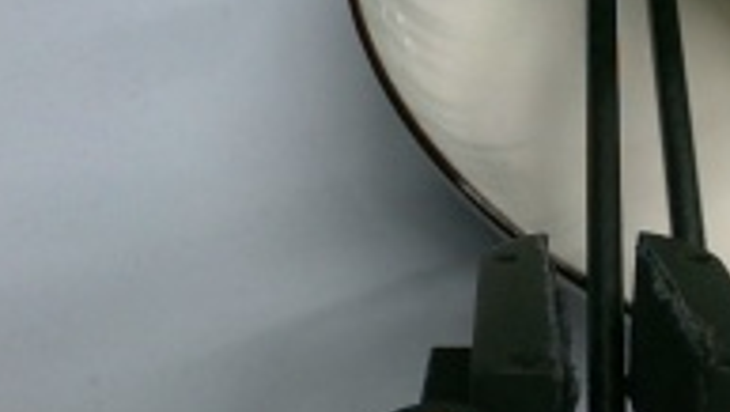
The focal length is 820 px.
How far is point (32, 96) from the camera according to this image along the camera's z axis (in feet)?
0.581

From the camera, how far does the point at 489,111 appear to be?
159mm

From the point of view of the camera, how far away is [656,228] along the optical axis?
148mm

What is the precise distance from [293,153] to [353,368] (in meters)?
0.047

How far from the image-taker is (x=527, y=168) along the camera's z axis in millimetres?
154

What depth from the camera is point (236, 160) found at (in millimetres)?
167

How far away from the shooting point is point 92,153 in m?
0.169

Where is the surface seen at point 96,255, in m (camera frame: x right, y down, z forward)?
(-0.047, 0.009, 0.157)

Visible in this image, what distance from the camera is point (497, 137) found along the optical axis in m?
0.157

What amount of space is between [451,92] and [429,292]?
0.038 meters

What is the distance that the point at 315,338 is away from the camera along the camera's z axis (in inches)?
5.76

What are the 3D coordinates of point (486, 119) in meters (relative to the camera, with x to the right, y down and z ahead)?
(0.024, -0.017, 0.158)

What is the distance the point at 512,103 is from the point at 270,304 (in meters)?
0.060

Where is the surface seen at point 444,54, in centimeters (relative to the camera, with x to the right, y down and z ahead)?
(1.6, -2.9, 16.2)

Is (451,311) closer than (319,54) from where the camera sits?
Yes

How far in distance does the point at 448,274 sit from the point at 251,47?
0.067m

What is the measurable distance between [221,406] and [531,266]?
0.069m

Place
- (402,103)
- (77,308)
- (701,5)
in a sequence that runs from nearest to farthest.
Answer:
(402,103) < (77,308) < (701,5)

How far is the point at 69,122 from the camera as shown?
17.3 centimetres

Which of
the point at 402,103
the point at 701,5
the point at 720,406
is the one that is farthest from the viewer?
the point at 701,5

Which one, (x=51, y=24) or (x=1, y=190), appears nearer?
(x=1, y=190)

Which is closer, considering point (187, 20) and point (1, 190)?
point (1, 190)

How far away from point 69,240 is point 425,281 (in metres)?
0.064
